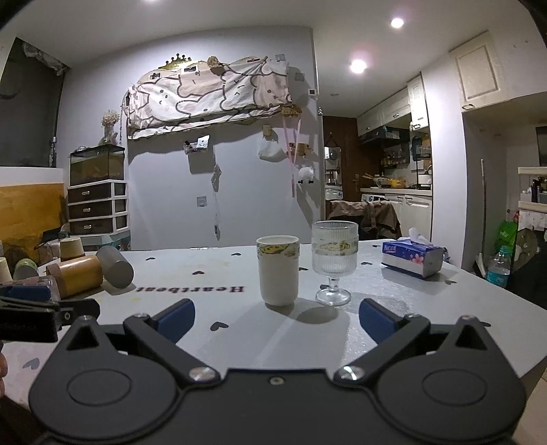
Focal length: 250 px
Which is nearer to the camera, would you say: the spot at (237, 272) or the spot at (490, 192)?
spot at (237, 272)
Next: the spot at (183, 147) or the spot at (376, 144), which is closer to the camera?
spot at (183, 147)
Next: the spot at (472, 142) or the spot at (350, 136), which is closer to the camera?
spot at (472, 142)
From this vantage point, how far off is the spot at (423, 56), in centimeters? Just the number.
133
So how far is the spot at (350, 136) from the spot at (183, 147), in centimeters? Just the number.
276
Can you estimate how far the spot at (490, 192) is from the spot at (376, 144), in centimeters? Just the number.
205
